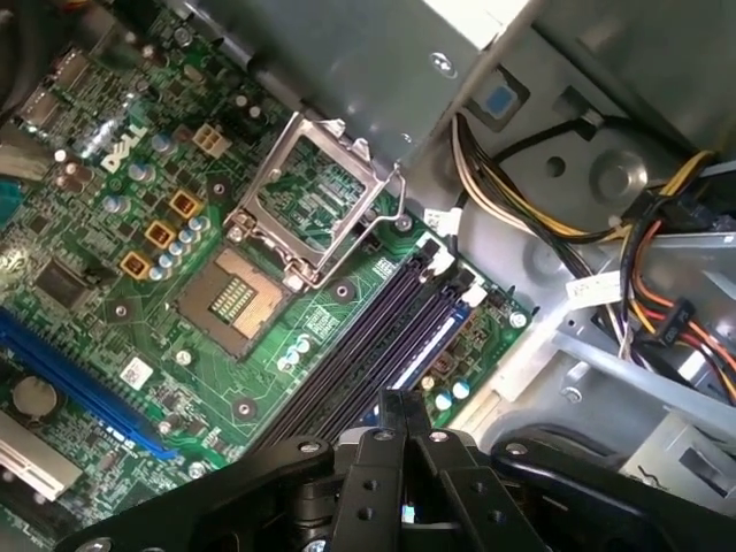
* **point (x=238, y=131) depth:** 0.20 metres
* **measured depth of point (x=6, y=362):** 0.21 metres
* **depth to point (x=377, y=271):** 0.22 metres
